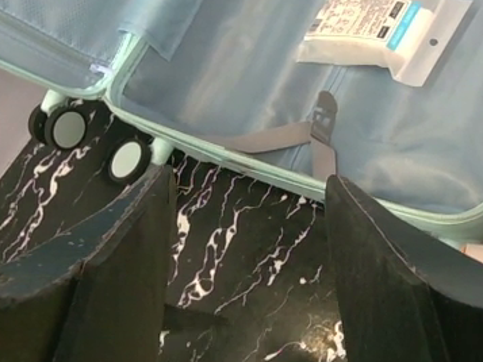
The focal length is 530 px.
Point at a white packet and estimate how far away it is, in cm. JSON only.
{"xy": [399, 31], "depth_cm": 52.0}
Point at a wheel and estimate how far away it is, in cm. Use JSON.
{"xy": [131, 156], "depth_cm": 60.8}
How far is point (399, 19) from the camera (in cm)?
52.5
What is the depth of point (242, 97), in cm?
62.4
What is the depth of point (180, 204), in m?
0.612
